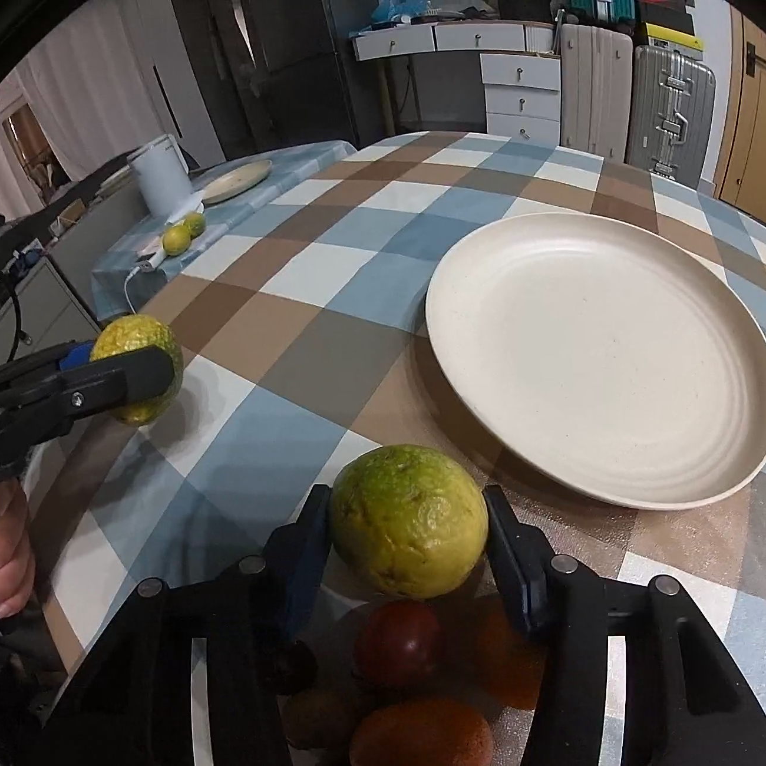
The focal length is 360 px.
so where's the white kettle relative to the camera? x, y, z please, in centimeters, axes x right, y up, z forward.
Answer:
[-65.8, 64.3, 62.7]
